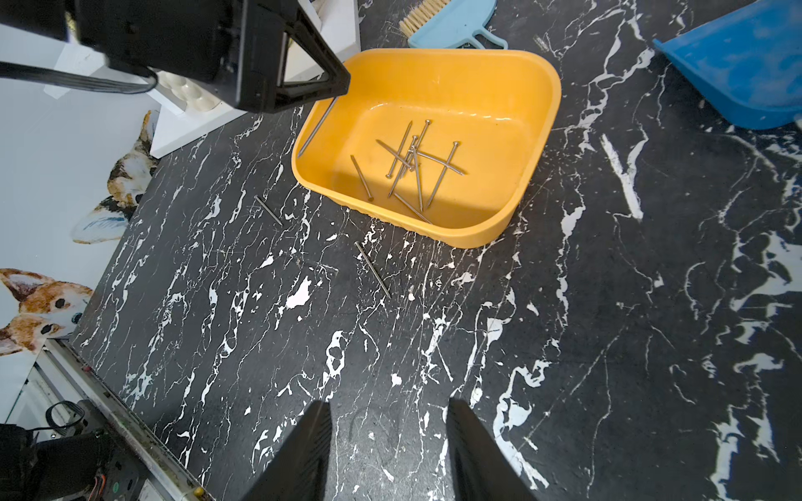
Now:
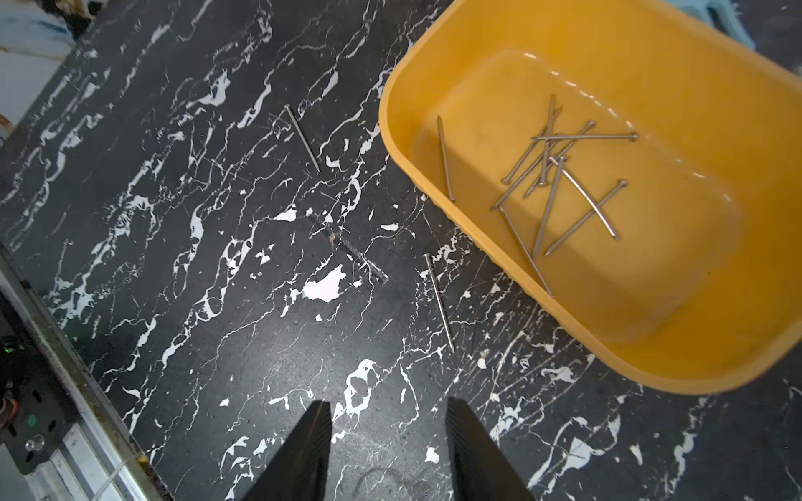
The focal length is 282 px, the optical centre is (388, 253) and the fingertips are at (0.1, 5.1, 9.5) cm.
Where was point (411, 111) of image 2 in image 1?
[320, 162]
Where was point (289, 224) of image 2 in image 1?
[270, 266]
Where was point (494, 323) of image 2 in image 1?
[412, 266]
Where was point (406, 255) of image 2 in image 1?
[345, 250]
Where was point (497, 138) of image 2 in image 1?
[380, 155]
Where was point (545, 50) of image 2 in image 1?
[392, 96]
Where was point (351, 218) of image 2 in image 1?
[307, 244]
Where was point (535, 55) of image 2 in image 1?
[388, 102]
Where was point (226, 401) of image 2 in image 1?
[248, 409]
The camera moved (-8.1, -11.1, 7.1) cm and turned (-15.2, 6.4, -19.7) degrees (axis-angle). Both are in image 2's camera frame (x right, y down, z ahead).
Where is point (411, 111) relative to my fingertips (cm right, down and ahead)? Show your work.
Match in image 1: (320, 162)
Lens distortion: small
Without the rotation = (320, 162) rotated by (15.2, -6.4, 19.7) degrees = (329, 38)
Disparity in x = 329 - 411 = -82 px
Pixels from centre = 329 - 388 = -59 px
Depth = (focal length * move right - pixels from centre * move ahead) / disparity = (282 * (-8.1) - (-59) * 7.1) / (-82) = (-2284.2 - (-418.9)) / (-82) = -1865.3 / (-82) = 22.7 cm
Right of the camera: about 1.8 cm
Down from the camera: about -10.7 cm
Offset = (right, down, depth) - fingertips = (1.8, -10.7, 22.7) - (0.1, 5.1, 9.5) = (1.7, -15.8, 13.2) cm
If I closed now, would that point be between the fingertips? no
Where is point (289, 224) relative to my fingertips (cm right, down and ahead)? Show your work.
Match in image 1: (270, 266)
Lens distortion: small
Without the rotation = (270, 266) rotated by (15.2, -6.4, 19.7) degrees = (242, 139)
Disparity in y = 139 - 224 = -85 px
Pixels from centre = 139 - 253 = -114 px
Depth = (focal length * move down - pixels from centre * move ahead) / disparity = (282 * (-11.1) - (-114) * 7.1) / (-85) = (-3130.2 - (-809.4)) / (-85) = -2320.8 / (-85) = 27.3 cm
Right of the camera: about -9.6 cm
Down from the camera: about -2.6 cm
Offset = (right, down, depth) - fingertips = (-9.6, -2.6, 27.3) - (0.1, 5.1, 9.5) = (-9.7, -7.7, 17.8) cm
If I closed now, would that point be between the fingertips? no
